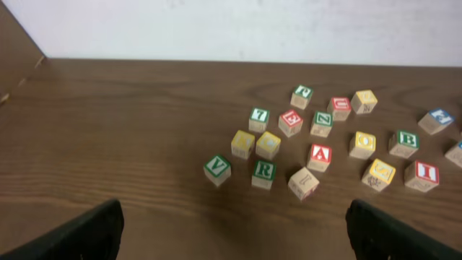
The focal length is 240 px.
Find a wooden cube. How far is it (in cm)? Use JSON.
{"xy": [377, 177], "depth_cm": 33.0}
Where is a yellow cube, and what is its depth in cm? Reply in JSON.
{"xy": [268, 143], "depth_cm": 36.9}
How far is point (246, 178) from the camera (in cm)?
36.8
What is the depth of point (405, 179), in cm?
35.3
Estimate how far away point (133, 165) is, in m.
0.387
